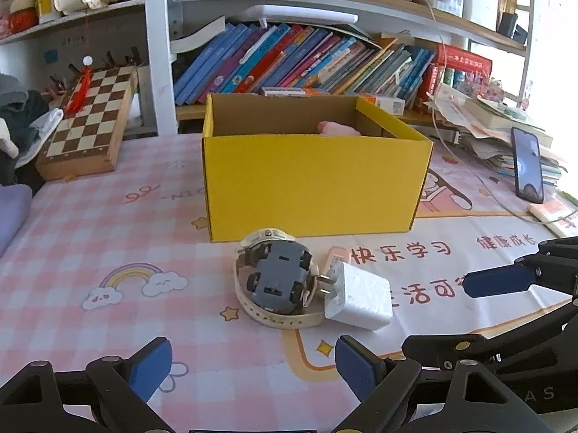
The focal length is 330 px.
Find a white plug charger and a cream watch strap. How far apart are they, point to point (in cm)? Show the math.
White plug charger: at (359, 298), depth ≈ 22.8 cm
Cream watch strap: at (276, 322), depth ≈ 24.7 cm
Offset across the image ≈ 6.2 cm
Depth offset = 24.7 - 22.8 = 1.9 cm
Total distance = sqrt(offset across the image^2 + depth offset^2) = sqrt(6.2^2 + 1.9^2) = 6.5 cm
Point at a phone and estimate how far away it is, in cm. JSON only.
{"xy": [528, 170], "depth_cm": 44.7}
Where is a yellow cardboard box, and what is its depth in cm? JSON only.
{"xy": [315, 188], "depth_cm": 30.4}
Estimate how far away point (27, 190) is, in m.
0.355
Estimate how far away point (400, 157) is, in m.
0.288
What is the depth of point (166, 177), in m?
0.457
